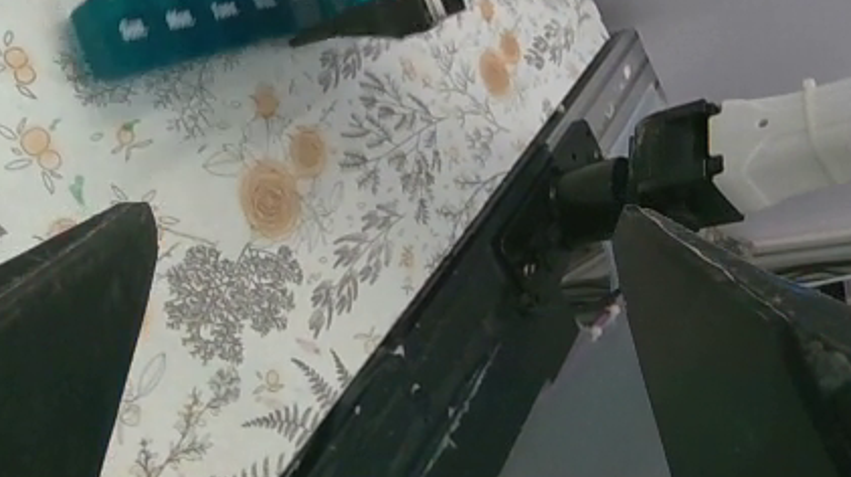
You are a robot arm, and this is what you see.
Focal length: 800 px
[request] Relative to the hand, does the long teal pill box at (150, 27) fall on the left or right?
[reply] Left
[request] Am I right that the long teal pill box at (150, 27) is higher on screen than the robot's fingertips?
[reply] Yes
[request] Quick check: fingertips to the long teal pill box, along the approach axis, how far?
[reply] 18.7cm
